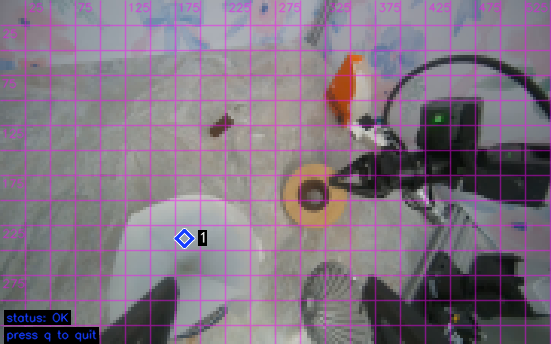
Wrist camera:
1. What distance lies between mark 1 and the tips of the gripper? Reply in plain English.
The gap is 130 millimeters.
